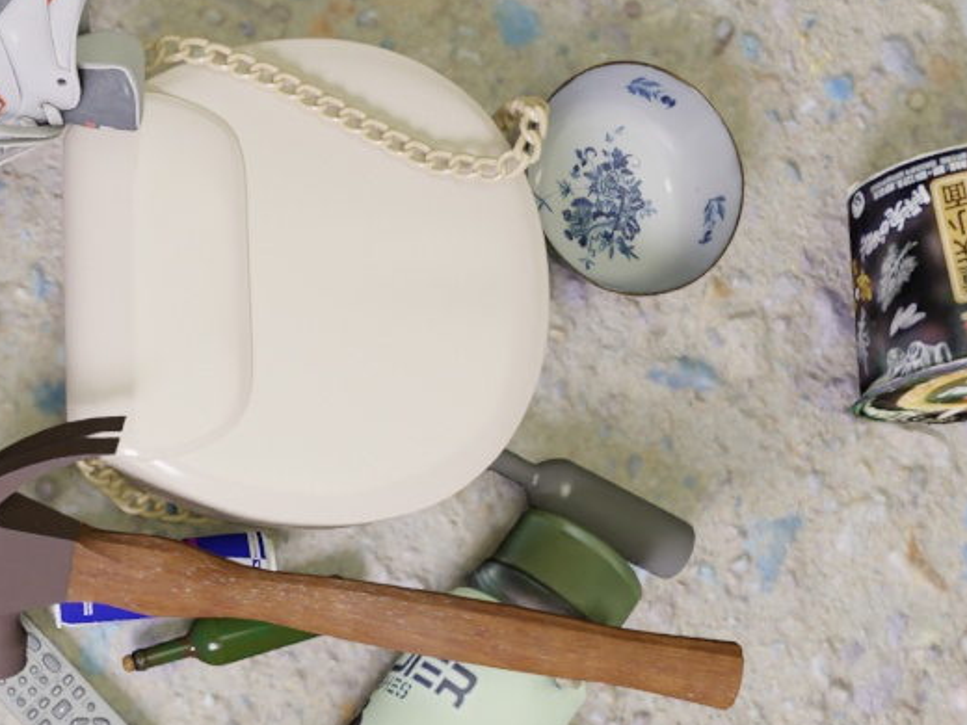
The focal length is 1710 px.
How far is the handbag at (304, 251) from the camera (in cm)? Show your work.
Endpoints: (304, 39), (304, 529)
Actual size: about 21.3 cm
Size in pixels = 529 - 39 = 490 px
Depth = focal length * actual size / size in pixels = 1710 * 21.3 / 490 = 74.3 cm
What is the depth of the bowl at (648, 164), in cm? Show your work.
Endpoints: (635, 62), (635, 295)
Actual size: about 11.3 cm
Size in pixels = 295 - 62 = 233 px
Depth = focal length * actual size / size in pixels = 1710 * 11.3 / 233 = 82.9 cm
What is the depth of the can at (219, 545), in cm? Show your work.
Endpoints: (55, 619), (270, 539)
Actual size: about 9.8 cm
Size in pixels = sqrt((270 - 55)^2 + (619 - 539)^2) = 229 px
Depth = focal length * actual size / size in pixels = 1710 * 9.8 / 229 = 73.2 cm
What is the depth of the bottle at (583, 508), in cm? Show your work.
Endpoints: (496, 458), (689, 560)
Actual size: about 10.1 cm
Size in pixels = sqrt((689 - 496)^2 + (560 - 458)^2) = 218 px
Depth = focal length * actual size / size in pixels = 1710 * 10.1 / 218 = 79.2 cm
